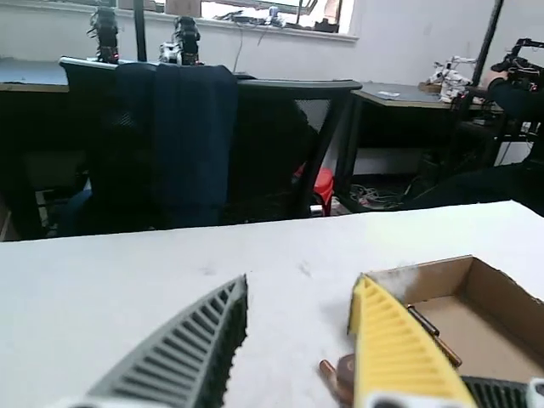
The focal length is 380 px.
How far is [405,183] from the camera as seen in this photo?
269.0 cm

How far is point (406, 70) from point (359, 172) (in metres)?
0.682

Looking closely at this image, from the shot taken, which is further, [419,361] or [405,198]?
[405,198]

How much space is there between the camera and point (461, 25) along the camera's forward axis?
2.331 m

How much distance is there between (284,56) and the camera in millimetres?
2124

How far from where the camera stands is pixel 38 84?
1321mm

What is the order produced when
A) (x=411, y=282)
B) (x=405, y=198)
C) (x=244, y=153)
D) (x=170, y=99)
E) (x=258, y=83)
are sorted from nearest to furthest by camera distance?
(x=411, y=282) → (x=170, y=99) → (x=258, y=83) → (x=244, y=153) → (x=405, y=198)

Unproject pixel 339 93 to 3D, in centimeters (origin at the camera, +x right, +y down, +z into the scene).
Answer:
(11.4, -19.1, 66.2)

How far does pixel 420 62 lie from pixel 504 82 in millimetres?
809

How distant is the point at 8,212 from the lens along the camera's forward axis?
1.232m

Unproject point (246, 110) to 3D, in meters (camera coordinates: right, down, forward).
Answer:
(-0.040, -0.143, 0.586)

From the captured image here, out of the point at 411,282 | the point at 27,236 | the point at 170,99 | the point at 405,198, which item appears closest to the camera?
the point at 411,282

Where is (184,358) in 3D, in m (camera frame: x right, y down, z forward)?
(-0.020, 0.035, 0.088)

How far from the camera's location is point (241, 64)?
2076 millimetres

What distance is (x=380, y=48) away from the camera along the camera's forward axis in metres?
2.260

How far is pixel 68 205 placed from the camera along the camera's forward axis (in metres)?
0.755

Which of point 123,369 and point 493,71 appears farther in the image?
point 493,71

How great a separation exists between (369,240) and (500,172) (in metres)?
1.368

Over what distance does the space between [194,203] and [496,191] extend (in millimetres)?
1472

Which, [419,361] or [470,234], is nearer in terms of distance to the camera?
[419,361]

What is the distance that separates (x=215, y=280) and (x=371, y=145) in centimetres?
209.7

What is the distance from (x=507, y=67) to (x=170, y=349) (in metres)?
2.040

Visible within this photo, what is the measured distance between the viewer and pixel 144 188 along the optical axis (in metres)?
0.553
